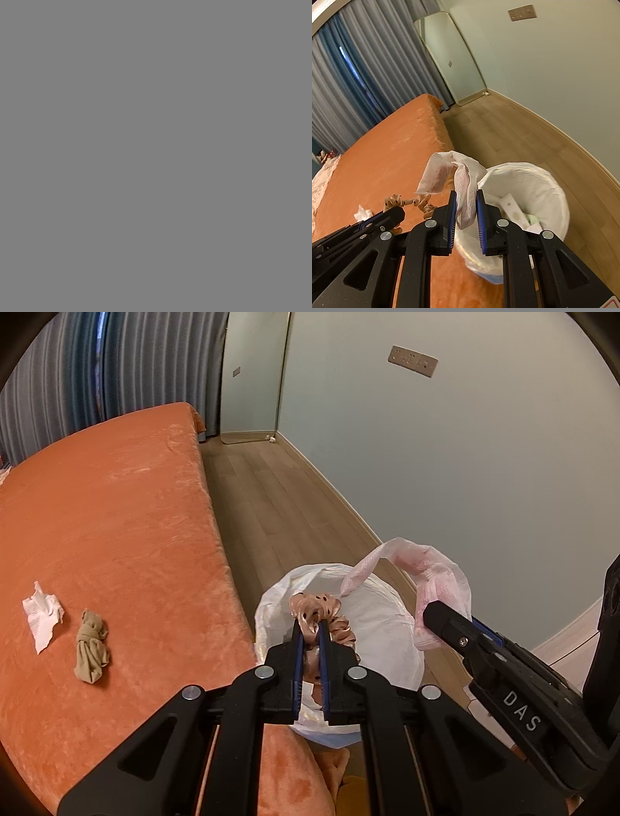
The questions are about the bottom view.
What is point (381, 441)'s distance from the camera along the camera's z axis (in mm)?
983

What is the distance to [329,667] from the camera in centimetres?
8.4

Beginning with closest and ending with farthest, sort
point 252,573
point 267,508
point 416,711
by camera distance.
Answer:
point 416,711 < point 252,573 < point 267,508

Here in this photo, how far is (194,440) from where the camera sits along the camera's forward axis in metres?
0.722

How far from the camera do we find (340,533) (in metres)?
1.256

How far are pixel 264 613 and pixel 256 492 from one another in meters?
1.171

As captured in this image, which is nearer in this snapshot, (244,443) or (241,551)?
(241,551)

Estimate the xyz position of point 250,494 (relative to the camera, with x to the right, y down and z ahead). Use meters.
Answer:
(-0.353, -0.403, 1.316)

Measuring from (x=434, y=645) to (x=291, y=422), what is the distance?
190.9cm

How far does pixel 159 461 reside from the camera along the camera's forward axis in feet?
1.816

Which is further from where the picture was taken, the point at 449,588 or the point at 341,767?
the point at 341,767

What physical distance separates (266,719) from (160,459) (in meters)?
0.762

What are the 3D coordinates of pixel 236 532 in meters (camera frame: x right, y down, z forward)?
(-0.357, -0.154, 1.111)

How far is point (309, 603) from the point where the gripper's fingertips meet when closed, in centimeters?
1.3

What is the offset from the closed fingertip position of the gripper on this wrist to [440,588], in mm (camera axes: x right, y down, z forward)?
(81, -19, 2)

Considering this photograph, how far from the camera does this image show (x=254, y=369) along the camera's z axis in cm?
137.9

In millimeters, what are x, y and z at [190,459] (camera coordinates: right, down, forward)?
(-360, -314, 603)

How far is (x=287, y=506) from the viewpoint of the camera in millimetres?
1305

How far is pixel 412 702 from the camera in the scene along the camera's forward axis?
0.222ft

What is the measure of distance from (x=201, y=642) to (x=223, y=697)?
0.879 feet

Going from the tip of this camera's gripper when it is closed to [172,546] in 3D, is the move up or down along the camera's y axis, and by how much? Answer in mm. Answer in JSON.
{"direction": "up", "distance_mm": 66}

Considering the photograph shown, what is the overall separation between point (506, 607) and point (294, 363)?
200.1cm

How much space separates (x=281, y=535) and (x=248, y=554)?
208mm

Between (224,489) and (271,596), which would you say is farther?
(224,489)

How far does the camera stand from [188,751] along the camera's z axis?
4.4 centimetres

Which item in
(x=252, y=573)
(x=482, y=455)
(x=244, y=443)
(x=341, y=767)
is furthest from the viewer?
(x=244, y=443)

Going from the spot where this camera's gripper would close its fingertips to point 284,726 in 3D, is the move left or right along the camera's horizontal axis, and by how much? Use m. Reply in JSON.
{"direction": "left", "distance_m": 0.034}
